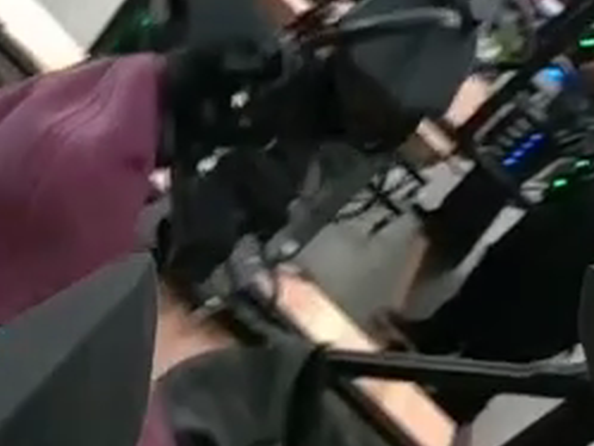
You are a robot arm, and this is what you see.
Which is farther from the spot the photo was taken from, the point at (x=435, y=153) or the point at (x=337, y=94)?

point at (x=435, y=153)

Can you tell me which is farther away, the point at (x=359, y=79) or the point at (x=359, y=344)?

point at (x=359, y=344)

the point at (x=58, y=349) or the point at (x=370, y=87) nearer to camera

point at (x=58, y=349)

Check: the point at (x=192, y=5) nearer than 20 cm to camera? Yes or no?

No

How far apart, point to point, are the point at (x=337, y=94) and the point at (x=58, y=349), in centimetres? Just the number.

31.9

